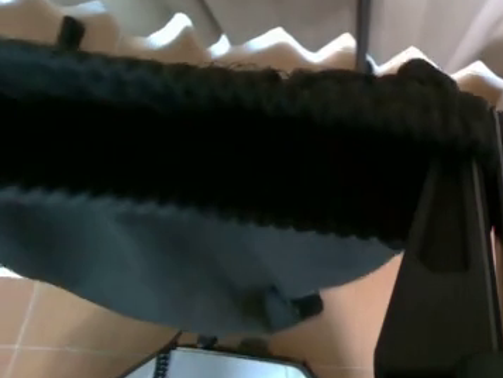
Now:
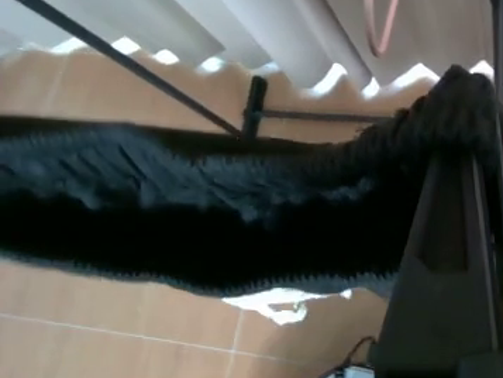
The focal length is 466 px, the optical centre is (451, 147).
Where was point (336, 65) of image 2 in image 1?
[179, 15]
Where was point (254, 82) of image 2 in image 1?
[66, 23]
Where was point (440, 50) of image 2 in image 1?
[301, 15]
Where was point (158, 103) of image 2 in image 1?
out of view
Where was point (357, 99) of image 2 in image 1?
[203, 56]
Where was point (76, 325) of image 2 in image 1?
out of view
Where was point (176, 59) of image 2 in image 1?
out of view
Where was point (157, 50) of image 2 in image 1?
out of view
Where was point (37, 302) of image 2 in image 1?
out of view
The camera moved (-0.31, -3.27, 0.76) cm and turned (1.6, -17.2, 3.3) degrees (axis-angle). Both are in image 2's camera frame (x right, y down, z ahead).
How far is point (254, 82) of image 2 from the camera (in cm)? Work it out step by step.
In image 1: (66, 23)
Lens distortion: too large to triangulate
Depth by eye ~ 145.5 cm
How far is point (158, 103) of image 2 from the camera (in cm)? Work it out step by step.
In image 1: out of view, so can't triangulate
Depth by eye ~ 149.7 cm
